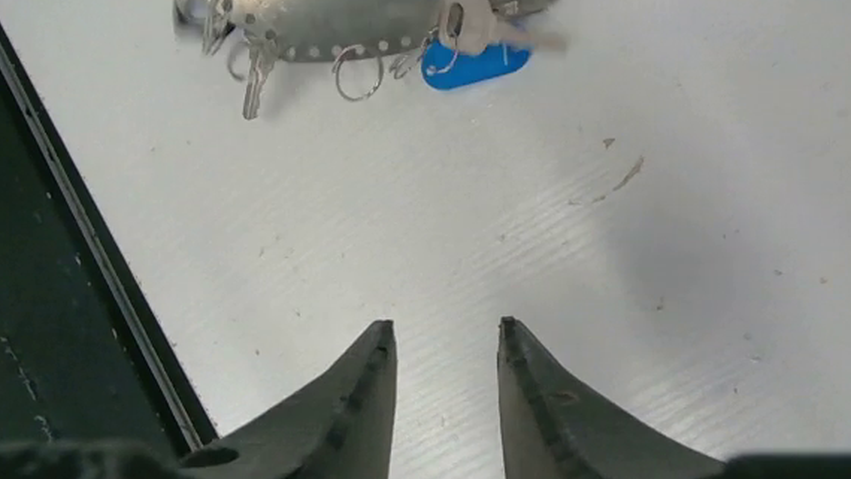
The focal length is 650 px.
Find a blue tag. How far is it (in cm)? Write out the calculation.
Position in the image: (500, 58)
Endpoints: (423, 64), (515, 70)
Size in pixels = sqrt((515 - 423)^2 + (70 - 64)^2) = 92 px
True size ≈ 4.2 cm
Depth = focal length * true size / size in pixels = 650 * 4.2 / 92 = 29.7 cm
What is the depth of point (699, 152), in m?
0.265
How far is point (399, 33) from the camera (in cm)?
29.5
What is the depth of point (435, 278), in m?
0.292
